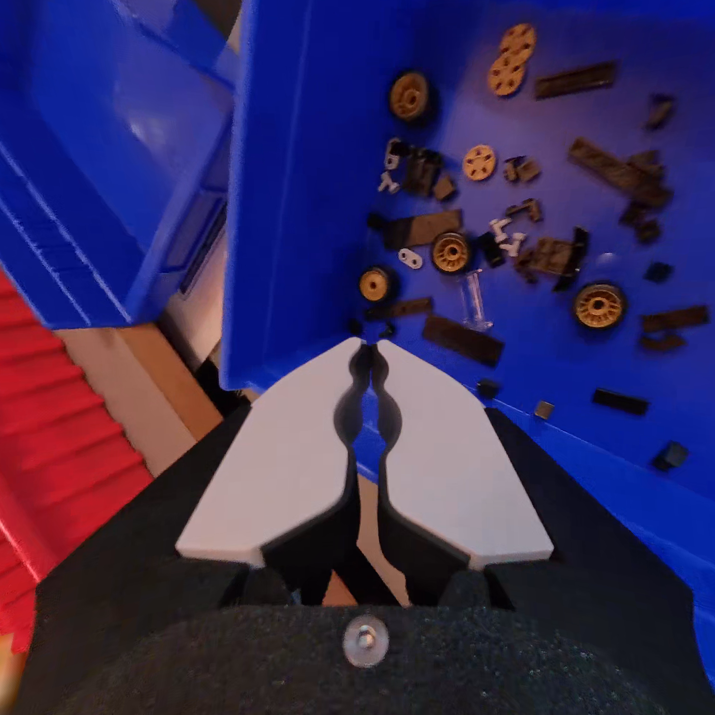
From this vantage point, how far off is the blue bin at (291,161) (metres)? 0.177 metres.
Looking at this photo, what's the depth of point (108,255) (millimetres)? 340 millimetres.
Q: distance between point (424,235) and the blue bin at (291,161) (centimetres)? 8.5 centimetres.
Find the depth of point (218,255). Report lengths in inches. 12.6 inches.
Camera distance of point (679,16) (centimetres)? 15.1 centimetres.
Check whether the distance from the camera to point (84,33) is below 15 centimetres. No.
